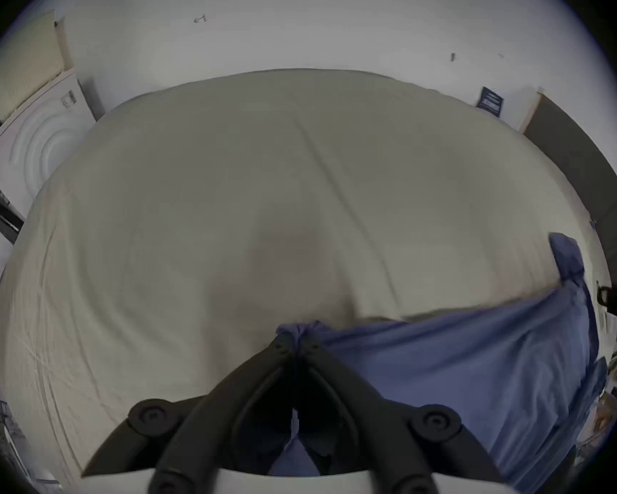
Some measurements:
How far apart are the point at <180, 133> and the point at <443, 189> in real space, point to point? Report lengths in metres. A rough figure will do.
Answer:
Approximately 0.38 metres
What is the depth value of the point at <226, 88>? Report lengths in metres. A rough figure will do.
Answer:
Approximately 0.39 metres
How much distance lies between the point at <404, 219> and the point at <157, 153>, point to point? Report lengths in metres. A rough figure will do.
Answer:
Approximately 0.33 metres
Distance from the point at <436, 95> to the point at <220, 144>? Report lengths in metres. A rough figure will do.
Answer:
Approximately 0.77 metres
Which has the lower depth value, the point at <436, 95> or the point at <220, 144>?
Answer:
The point at <220, 144>
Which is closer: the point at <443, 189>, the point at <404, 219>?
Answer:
The point at <404, 219>
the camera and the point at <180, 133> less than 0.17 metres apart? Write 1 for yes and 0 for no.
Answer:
0
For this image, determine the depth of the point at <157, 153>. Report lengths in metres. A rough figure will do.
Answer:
Approximately 0.22 metres
